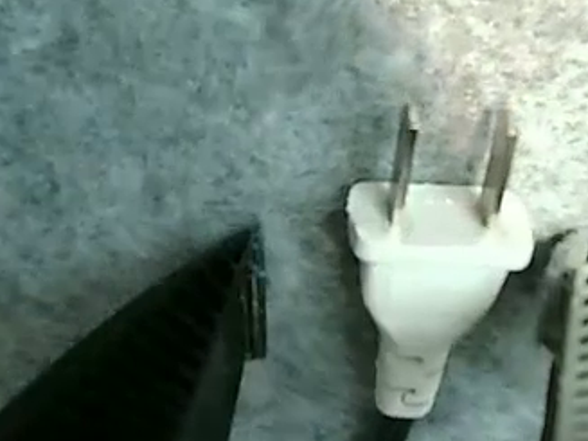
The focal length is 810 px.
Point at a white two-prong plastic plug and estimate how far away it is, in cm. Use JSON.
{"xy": [439, 251], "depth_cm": 10.5}
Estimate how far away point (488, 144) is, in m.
0.107
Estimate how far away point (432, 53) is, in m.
0.101
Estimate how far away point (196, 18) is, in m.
0.101
